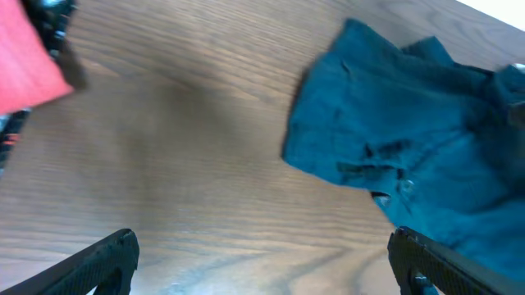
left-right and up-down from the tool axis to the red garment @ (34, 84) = 17.6 centimeters left; 2.7 centimeters up
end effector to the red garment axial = 13.2 centimeters
